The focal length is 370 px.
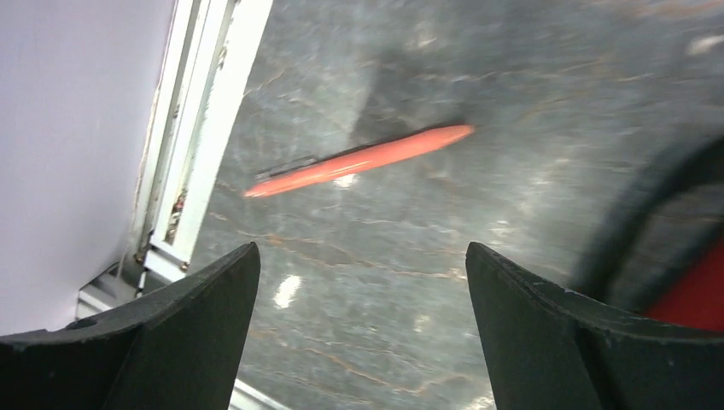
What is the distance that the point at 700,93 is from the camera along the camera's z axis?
0.163 m

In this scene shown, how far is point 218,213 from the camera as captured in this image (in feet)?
0.845

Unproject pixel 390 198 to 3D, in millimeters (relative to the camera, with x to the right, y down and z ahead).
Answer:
(13, -4, 222)

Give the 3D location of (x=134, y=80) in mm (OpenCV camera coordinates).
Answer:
(-157, -84, 246)

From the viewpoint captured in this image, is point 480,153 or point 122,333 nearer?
point 122,333

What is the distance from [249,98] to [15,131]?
4.61 inches

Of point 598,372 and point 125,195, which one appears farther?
point 125,195

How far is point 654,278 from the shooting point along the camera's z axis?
0.205m

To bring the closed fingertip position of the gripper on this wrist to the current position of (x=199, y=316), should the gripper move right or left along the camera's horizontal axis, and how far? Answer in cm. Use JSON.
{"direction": "left", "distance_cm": 4.1}

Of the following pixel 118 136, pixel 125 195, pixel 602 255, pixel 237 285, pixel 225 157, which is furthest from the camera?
pixel 125 195

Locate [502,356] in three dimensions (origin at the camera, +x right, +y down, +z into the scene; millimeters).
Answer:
(40, 45, 109)

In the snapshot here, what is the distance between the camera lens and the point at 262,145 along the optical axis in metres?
0.226

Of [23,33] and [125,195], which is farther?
[125,195]

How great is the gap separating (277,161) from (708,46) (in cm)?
21.6

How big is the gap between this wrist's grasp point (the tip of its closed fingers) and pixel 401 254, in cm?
9.2

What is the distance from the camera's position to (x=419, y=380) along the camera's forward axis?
286 millimetres

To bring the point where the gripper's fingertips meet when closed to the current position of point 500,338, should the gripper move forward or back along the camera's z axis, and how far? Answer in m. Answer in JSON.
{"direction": "back", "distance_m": 0.039}

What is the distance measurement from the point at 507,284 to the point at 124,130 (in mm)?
282

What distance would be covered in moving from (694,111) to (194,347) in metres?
0.220

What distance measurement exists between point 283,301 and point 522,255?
173 mm

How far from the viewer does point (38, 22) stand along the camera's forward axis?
0.171 meters

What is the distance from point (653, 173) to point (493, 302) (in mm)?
131

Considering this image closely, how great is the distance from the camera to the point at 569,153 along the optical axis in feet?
0.613

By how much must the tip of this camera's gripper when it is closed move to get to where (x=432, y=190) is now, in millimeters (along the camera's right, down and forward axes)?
(39, -28, 64)

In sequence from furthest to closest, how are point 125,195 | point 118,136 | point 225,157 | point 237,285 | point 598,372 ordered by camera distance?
point 125,195 > point 118,136 > point 225,157 > point 237,285 > point 598,372

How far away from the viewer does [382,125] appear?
0.665 ft

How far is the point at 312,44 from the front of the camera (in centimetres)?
19.2
